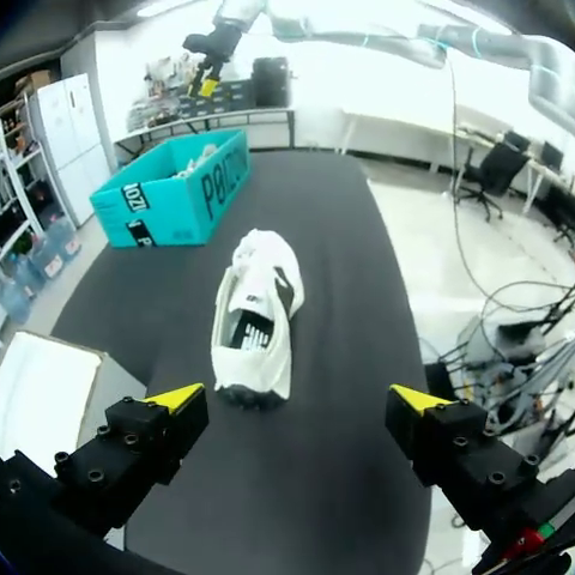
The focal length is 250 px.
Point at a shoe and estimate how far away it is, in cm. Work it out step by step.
Location: (259, 296)
Edges: (215, 313), (289, 324)
Apparent span = √((289 − 215)² + (324 − 313)²) = 75 px
Actual span ≈ 8.6 cm
Depth = focal length × actual span / apparent span = 250 × 8.6 / 75 = 28.7 cm
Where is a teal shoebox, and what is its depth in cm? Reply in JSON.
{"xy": [145, 206], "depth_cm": 41.9}
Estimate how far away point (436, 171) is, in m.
2.880
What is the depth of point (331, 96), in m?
2.249
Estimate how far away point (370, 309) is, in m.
0.387
